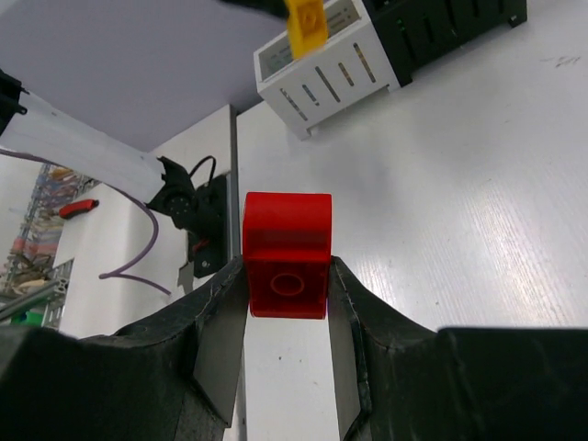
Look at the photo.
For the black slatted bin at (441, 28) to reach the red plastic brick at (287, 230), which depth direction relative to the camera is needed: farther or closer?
closer
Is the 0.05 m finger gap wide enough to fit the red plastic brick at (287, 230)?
Yes.
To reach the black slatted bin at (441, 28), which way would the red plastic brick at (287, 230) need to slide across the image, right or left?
right
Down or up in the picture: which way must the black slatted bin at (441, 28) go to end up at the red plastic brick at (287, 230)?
down
